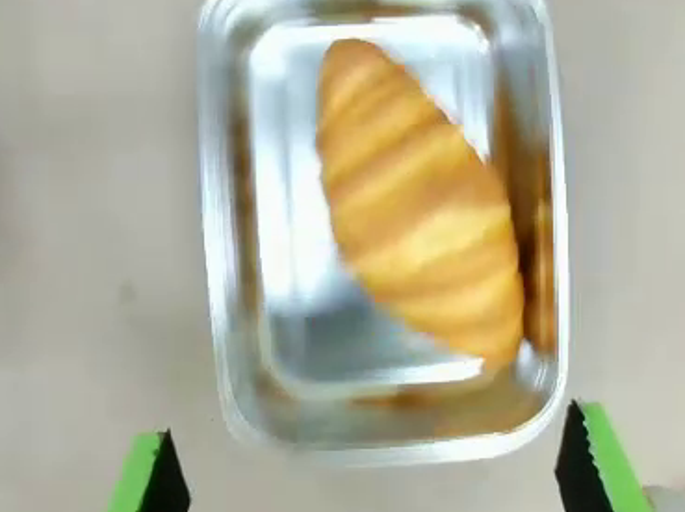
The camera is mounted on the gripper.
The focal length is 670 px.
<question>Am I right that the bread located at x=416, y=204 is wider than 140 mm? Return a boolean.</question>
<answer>False</answer>
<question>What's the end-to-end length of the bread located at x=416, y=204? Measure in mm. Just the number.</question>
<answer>117</answer>
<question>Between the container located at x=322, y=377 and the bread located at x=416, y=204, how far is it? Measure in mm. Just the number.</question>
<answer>93</answer>
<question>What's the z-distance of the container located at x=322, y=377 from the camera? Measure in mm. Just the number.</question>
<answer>289</answer>
